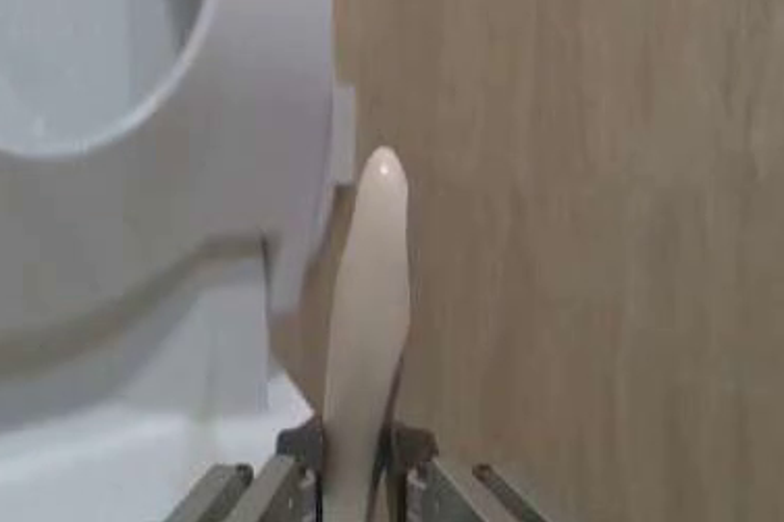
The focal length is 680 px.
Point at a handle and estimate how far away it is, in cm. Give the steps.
Pixel: (369, 292)
Edge pixels: (329, 332), (405, 343)
Span in pixels = √((405 - 329)² + (343 - 332)²) = 77 px
Physical span ≈ 2.0 cm
Depth = focal length · physical span / span in pixels = 680 · 2.0 / 77 = 17.7 cm
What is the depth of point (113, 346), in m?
0.360
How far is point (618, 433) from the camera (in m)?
0.629
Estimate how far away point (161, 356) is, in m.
0.378
